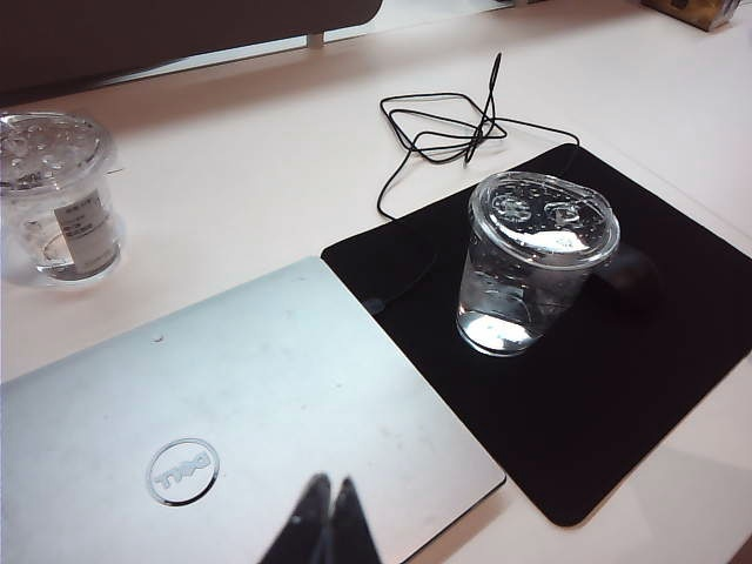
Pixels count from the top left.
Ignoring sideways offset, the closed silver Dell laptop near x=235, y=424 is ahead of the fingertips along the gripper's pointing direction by 188 mm.
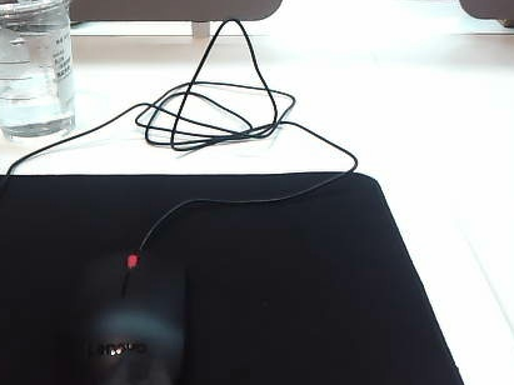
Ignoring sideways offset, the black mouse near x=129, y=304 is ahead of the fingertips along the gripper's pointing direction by 129 mm.
